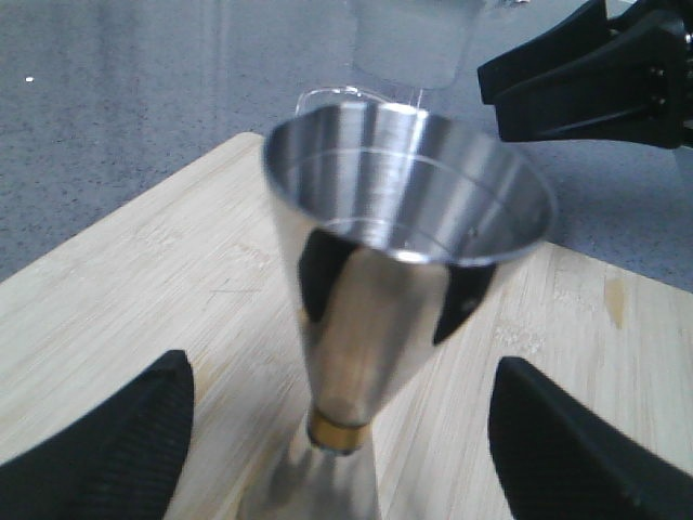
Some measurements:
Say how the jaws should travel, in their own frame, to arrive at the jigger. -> right by 1.2 cm, up by 4.0 cm and forward by 0.1 cm
